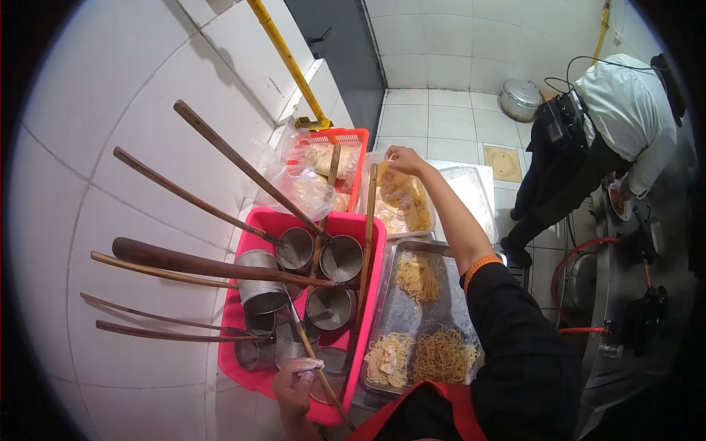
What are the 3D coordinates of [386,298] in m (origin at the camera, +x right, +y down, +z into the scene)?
(0.072, 0.183, 0.504)

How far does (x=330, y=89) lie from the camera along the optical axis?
2.616 feet

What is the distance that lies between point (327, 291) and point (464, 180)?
0.465 metres

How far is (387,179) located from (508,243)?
3.170 ft

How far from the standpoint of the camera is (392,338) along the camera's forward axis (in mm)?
470

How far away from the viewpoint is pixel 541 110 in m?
0.470

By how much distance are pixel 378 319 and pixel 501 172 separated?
138.4 centimetres

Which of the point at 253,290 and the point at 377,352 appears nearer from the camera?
the point at 253,290

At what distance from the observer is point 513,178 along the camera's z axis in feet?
4.086

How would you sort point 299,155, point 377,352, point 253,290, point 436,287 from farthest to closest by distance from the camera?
point 299,155 → point 436,287 → point 377,352 → point 253,290

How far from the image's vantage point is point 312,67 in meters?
0.697

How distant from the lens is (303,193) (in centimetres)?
46.4

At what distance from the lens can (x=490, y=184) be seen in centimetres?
53.9

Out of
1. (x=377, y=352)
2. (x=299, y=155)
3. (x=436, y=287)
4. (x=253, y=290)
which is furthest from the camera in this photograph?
(x=299, y=155)

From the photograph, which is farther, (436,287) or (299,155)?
(299,155)

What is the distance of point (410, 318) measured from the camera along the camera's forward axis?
0.492 metres

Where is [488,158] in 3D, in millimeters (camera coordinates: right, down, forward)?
(941, -436, 1372)

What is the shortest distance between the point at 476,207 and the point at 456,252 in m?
0.232

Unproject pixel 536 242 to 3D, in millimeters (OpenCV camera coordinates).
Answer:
(1123, 139, 1076)

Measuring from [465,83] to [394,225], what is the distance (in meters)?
1.745

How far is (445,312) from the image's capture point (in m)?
0.478

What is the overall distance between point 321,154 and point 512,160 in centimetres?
141.5
